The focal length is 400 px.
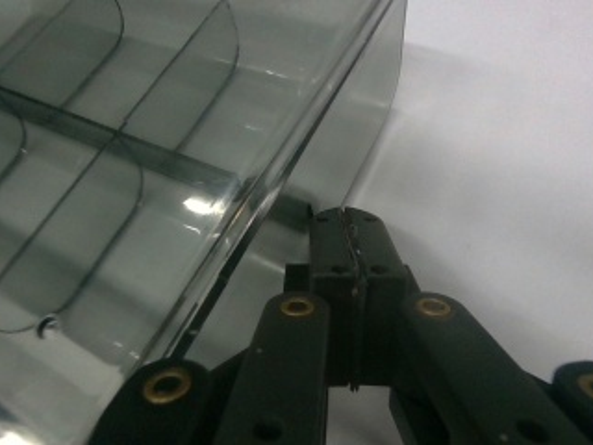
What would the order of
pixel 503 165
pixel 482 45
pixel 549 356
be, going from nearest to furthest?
1. pixel 549 356
2. pixel 503 165
3. pixel 482 45

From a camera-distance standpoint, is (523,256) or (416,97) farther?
(416,97)

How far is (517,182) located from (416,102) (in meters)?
0.041

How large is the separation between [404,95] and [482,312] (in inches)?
2.94

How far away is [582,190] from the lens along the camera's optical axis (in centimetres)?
11.0

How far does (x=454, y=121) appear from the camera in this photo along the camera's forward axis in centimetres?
12.7

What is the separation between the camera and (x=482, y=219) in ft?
0.366

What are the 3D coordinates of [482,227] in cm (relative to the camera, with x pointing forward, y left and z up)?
(11.1, -5.2, -0.1)

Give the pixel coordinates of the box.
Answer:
(97, 167)

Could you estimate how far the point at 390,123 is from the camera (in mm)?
132

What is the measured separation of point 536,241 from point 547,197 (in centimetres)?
1.4

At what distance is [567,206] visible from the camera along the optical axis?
10.9cm

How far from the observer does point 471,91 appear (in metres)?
0.131

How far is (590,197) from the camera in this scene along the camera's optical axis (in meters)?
0.109

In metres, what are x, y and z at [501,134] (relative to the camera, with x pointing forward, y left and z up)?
(0.122, -0.063, 0.027)

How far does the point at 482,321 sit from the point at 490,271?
1.4cm

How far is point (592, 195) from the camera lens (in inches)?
4.29
